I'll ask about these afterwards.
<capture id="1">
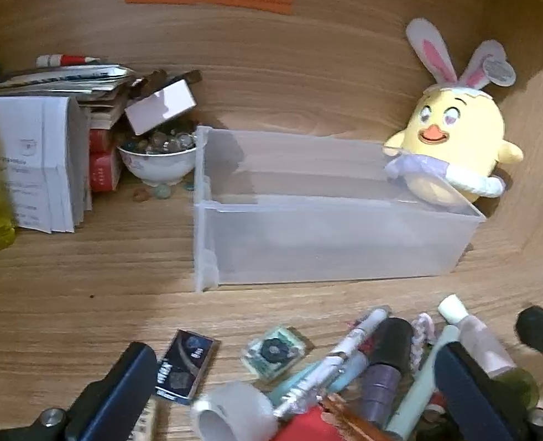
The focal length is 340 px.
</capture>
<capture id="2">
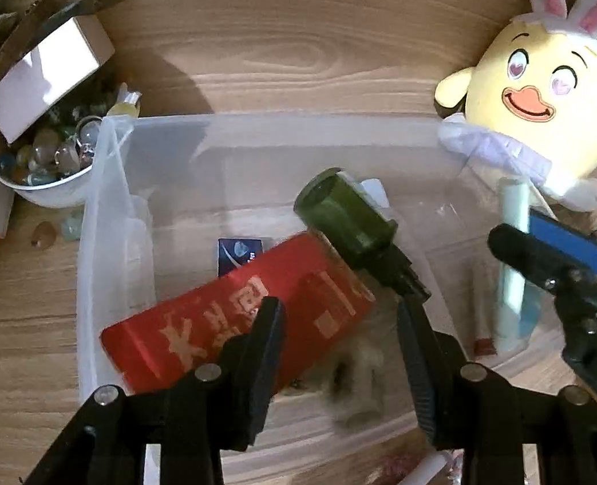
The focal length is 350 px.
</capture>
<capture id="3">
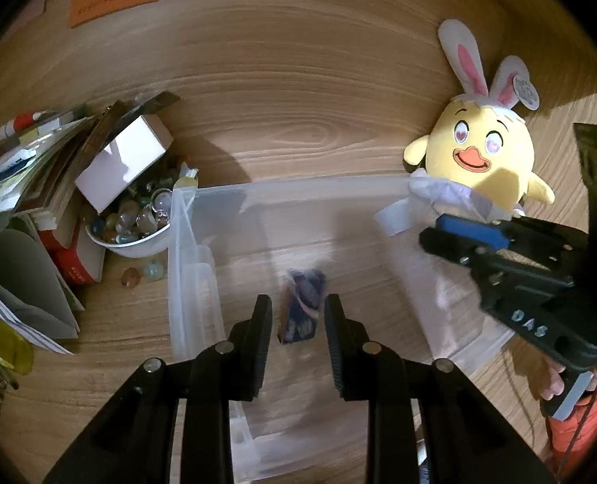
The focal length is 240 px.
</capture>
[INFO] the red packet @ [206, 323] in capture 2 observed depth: 13.6 centimeters
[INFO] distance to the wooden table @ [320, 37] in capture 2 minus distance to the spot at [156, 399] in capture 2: 16.6 centimeters
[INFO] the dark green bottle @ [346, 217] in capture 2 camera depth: 19.3 centimeters
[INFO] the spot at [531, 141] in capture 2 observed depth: 22.3 centimeters
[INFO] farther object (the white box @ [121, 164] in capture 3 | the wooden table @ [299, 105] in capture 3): the wooden table
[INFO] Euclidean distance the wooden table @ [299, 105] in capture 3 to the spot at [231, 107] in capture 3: 7.0 centimeters
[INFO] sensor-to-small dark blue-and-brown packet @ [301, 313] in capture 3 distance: 16.7 centimeters
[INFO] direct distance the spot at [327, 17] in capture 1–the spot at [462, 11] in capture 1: 23.6 centimeters
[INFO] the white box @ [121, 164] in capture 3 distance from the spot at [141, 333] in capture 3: 12.7 centimeters
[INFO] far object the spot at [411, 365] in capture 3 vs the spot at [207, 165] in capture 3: the spot at [207, 165] in capture 3
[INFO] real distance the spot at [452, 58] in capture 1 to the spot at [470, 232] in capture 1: 33.5 centimeters
